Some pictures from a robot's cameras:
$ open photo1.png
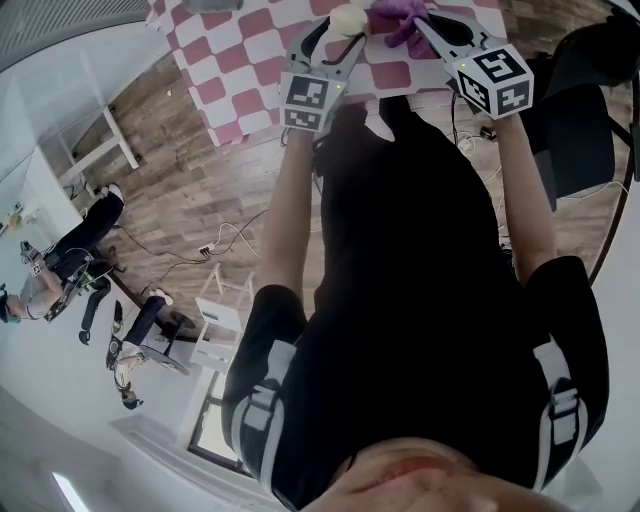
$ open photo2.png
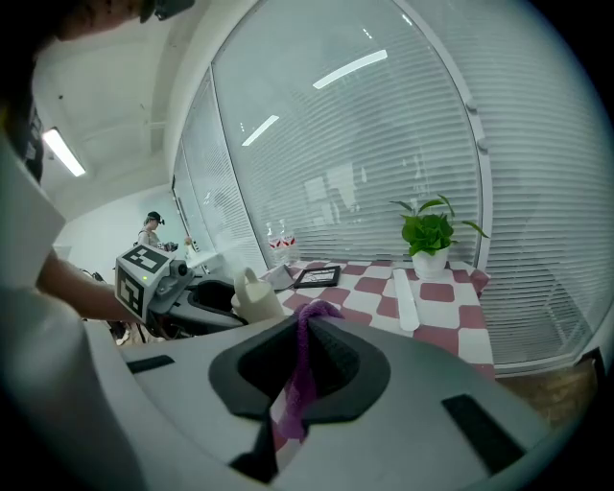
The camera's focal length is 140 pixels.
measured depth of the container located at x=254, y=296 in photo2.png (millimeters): 160
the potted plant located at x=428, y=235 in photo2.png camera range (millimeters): 292
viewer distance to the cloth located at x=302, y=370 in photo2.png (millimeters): 90
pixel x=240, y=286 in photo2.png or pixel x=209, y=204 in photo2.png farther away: pixel x=209, y=204 in photo2.png
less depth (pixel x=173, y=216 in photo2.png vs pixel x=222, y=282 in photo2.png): pixel x=222, y=282 in photo2.png
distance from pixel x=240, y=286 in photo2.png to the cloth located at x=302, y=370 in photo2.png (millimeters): 107
